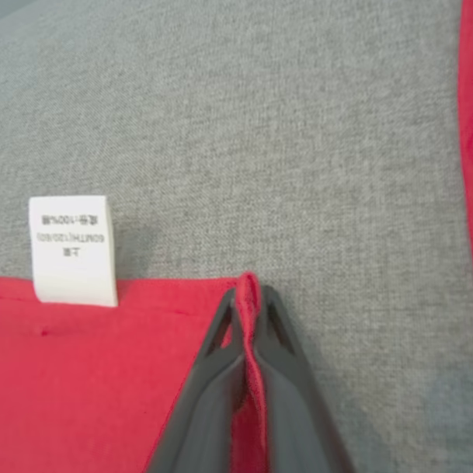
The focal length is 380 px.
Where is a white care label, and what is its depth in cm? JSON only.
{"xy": [68, 219], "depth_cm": 10.2}
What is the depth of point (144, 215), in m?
0.122
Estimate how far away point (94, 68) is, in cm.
16.1
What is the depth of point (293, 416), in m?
0.064
